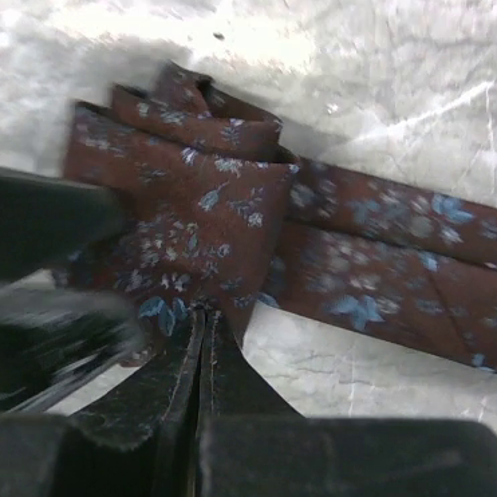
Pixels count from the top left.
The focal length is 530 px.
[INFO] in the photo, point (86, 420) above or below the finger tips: Below.
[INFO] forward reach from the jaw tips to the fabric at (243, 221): 0.9 in.
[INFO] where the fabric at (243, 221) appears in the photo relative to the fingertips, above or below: Above.
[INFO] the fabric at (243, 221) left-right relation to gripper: Right.
